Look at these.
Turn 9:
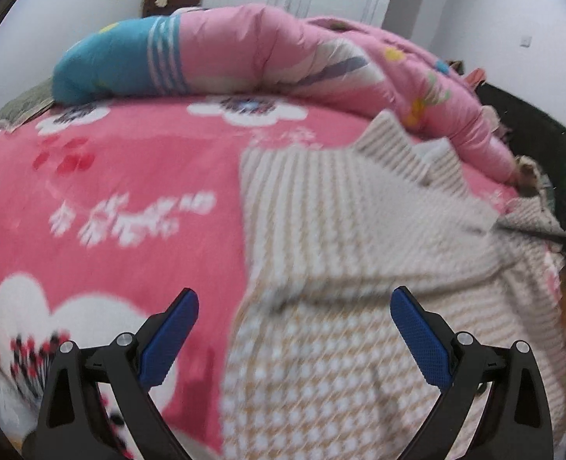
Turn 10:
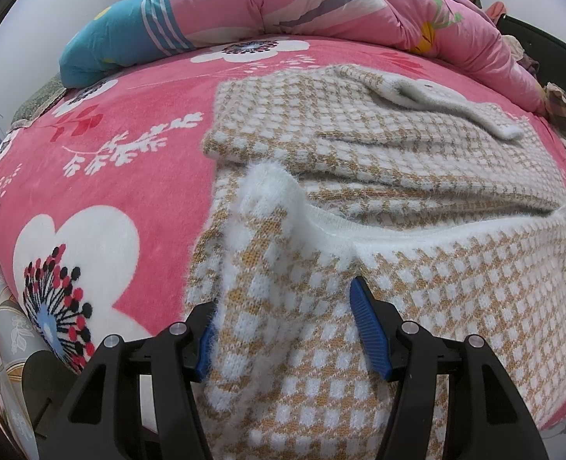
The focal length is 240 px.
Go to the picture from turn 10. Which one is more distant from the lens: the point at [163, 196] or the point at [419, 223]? point at [163, 196]
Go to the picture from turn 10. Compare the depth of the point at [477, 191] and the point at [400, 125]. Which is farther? point at [400, 125]
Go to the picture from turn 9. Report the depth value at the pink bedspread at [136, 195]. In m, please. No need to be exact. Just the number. 0.21
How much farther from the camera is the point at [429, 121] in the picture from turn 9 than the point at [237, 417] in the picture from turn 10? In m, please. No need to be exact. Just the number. 0.49
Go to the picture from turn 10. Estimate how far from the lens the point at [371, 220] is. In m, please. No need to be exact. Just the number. 0.13
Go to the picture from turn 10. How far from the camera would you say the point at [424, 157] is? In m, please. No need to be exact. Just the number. 0.15
